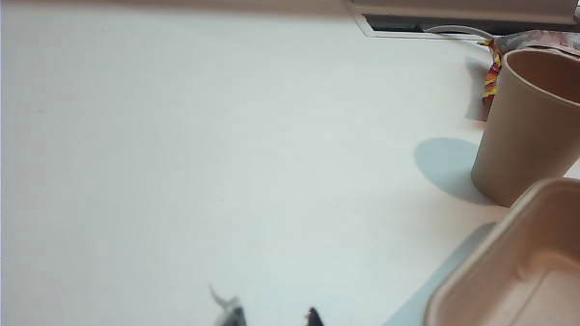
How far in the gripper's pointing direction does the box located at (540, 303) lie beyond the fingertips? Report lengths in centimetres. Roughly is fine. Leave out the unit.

11

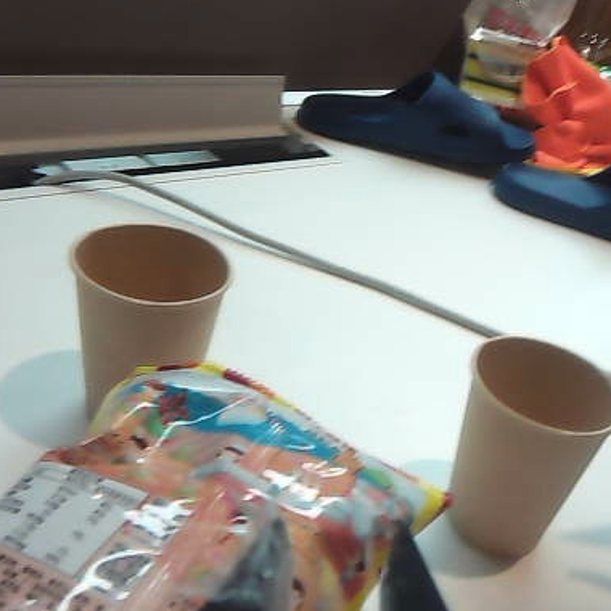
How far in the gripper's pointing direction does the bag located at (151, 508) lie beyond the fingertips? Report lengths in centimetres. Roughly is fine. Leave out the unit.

9

